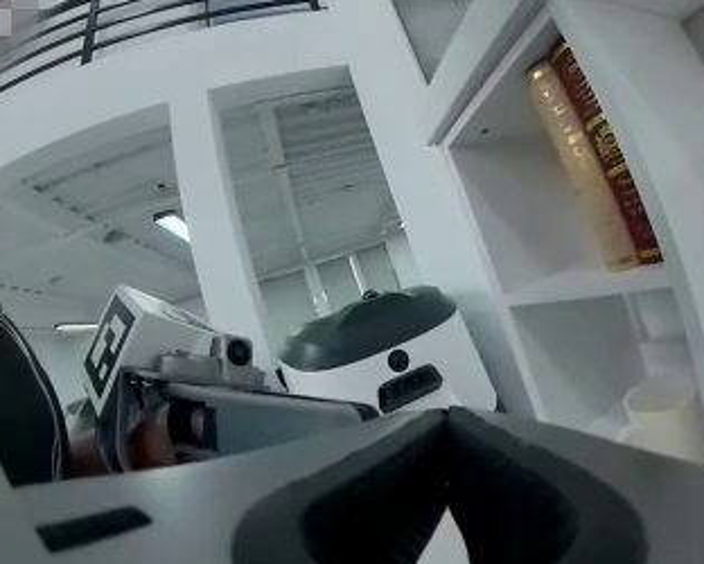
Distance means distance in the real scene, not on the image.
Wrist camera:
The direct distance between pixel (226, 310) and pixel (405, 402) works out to 1005 millimetres.
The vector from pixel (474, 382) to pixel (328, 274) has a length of 4560 millimetres.
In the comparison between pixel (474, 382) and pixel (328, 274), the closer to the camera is pixel (474, 382).
